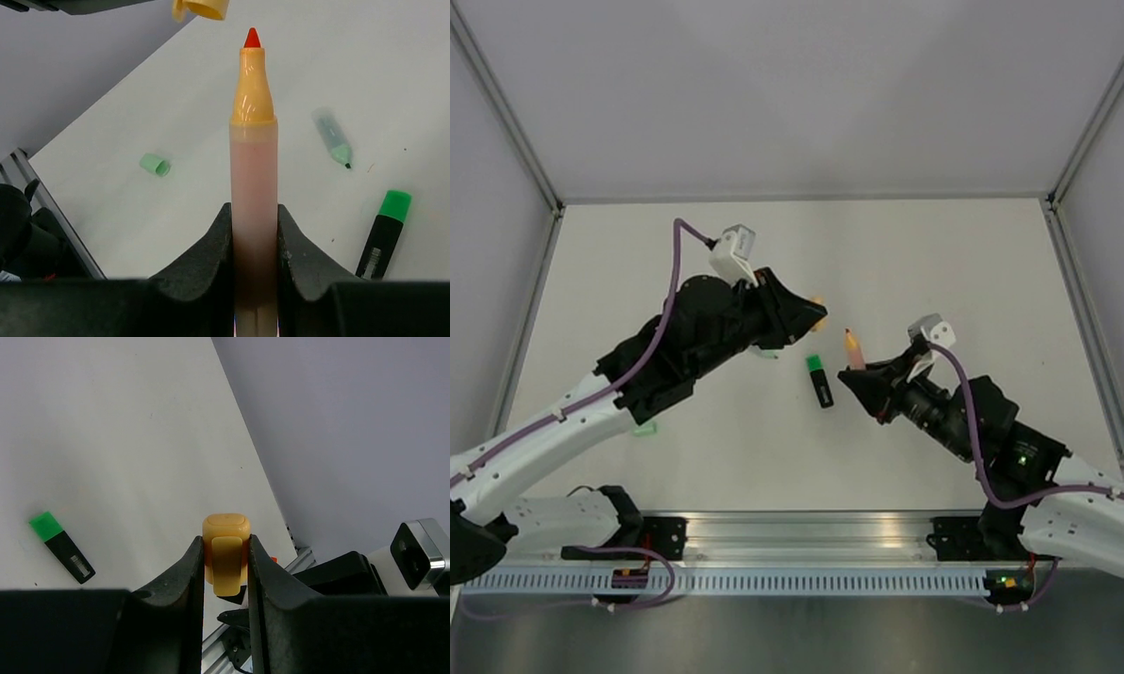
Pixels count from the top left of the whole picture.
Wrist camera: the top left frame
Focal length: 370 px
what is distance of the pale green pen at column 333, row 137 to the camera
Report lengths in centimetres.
Approximately 45.4 cm.
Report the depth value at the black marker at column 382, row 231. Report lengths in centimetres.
Approximately 36.0 cm.
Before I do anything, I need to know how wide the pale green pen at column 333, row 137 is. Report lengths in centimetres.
Approximately 2.8 cm.
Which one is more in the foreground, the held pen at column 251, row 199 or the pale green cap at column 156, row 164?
The held pen.
